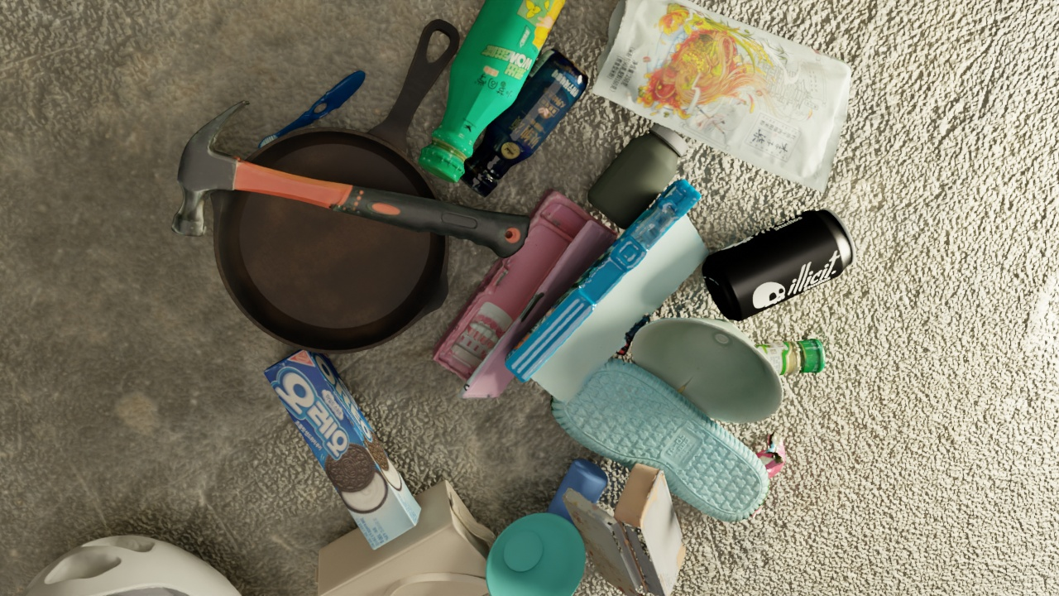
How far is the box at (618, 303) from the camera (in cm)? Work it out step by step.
Edges: (700, 194), (520, 381)
Real span ≈ 26.8 cm
Span in pixels = √((700 − 520)² + (381 − 194)²) = 260 px
Focal length ≈ 760 px
Depth = focal length × real span ÷ span in pixels = 760 × 26.8 ÷ 260 = 78.3 cm
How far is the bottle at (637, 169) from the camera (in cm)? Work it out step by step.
Edges: (675, 132), (603, 214)
Real span ≈ 11.4 cm
Span in pixels = √((675 − 603)² + (214 − 132)²) = 109 px
Depth = focal length × real span ÷ span in pixels = 760 × 11.4 ÷ 109 = 79.5 cm
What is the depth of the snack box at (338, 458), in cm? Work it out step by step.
Edges: (290, 355), (400, 535)
Real span ≈ 22.7 cm
Span in pixels = √((400 − 290)² + (535 − 355)²) = 211 px
Depth = focal length × real span ÷ span in pixels = 760 × 22.7 ÷ 211 = 81.8 cm
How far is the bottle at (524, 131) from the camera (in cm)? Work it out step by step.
Edges: (571, 61), (476, 192)
Real span ≈ 16.3 cm
Span in pixels = √((571 − 476)² + (192 − 61)²) = 162 px
Depth = focal length × real span ÷ span in pixels = 760 × 16.3 ÷ 162 = 76.5 cm
